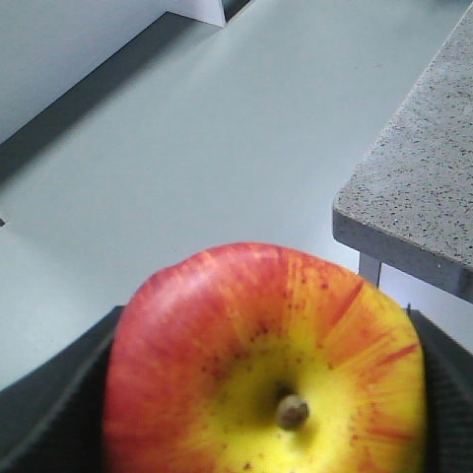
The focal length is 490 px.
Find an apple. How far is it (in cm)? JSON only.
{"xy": [260, 360], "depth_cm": 9.3}
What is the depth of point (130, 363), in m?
0.090
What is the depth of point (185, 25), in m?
2.027
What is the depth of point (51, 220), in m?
1.470
